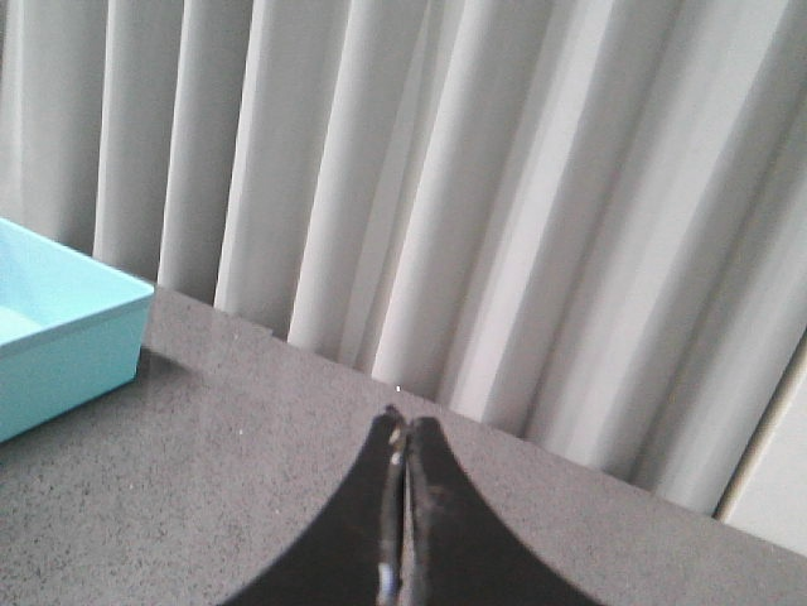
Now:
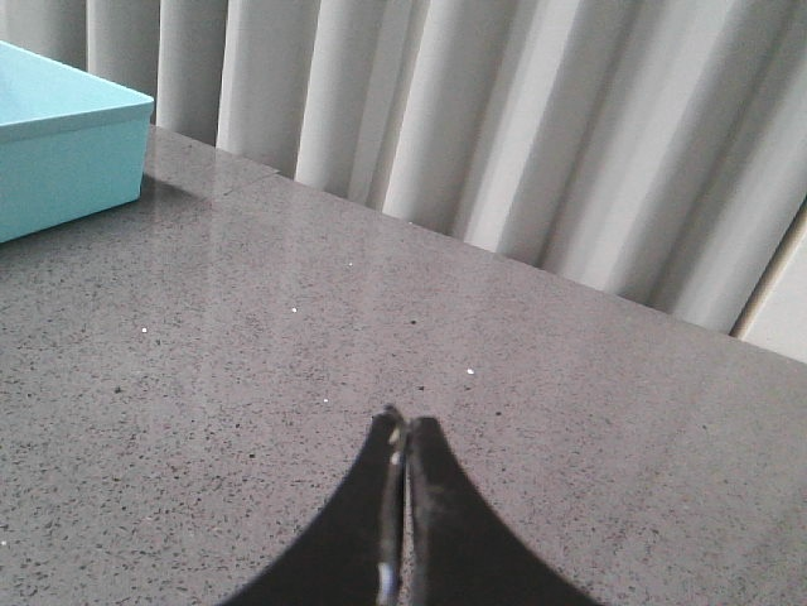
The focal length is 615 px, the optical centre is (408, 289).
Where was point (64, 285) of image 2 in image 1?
[54, 494]
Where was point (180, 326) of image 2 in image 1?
[163, 540]
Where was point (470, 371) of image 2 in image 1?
hidden
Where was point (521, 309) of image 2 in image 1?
[504, 495]
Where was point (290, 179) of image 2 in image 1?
[283, 342]
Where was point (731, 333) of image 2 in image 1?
[714, 516]
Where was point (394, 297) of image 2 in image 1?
hidden
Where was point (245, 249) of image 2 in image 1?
[233, 434]
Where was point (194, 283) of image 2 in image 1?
[180, 483]
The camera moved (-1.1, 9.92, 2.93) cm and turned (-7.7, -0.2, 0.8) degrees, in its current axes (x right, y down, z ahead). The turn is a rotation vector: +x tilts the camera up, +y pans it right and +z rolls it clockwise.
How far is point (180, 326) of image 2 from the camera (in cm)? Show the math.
Match in image 1: (163, 540)
Lens distortion: small
Corrected for the turn = (163, 540) rotated by (7.7, 0.2, -0.8) degrees = (179, 451)
Parallax in y = 451 - 326 = 125 px
Pixels from centre = 451 - 289 = 162 px
Depth = (focal length * move down - pixels from centre * move ahead) / parallax = (615 * 9.92 - 162 * 2.93) / 125 = (6100.8 - 474.66) / 125 = 5626.14 / 125 = 45.0 cm
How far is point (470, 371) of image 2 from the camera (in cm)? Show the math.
Match in image 1: hidden, so can't triangulate
Estimated depth ≈ 49.6 cm
